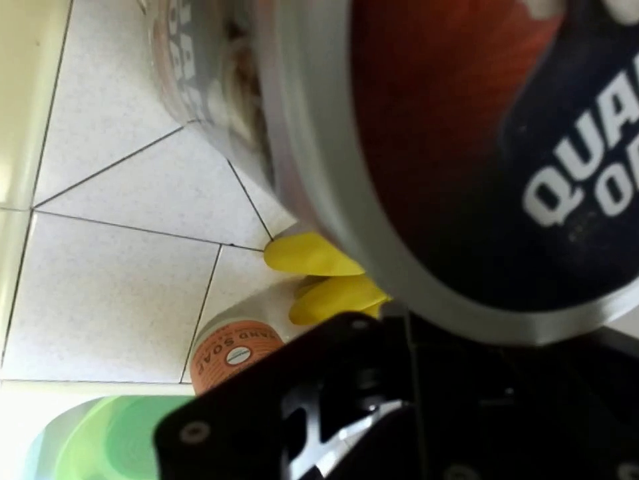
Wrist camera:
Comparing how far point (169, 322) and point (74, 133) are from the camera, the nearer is point (74, 133).
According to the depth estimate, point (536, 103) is 0.075 metres from the camera.
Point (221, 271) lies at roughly 0.334 metres from the camera.
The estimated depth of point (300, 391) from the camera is 0.098 metres.
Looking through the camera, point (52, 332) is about 0.300 metres away.
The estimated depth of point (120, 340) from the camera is 0.321 metres.
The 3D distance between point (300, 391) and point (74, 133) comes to 0.230 metres.
